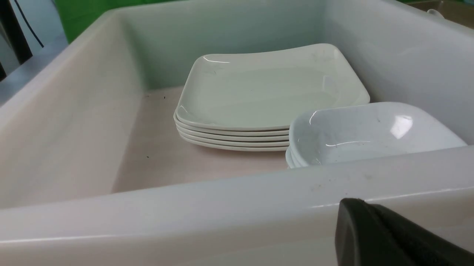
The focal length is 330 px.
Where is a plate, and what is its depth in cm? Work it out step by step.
Position in the image: (249, 91)
Opposite edges: (180, 98), (360, 80)
Apparent span = sqrt((360 - 180)**2 + (98 - 80)**2) = 181 px
Actual span ~ 24.6 cm
Distance from the camera = focal length * actual span / apparent span = 330 * 24.6 / 181 = 44.9 cm
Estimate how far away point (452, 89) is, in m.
0.303
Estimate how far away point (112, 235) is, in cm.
14.2
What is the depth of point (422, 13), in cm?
35.7
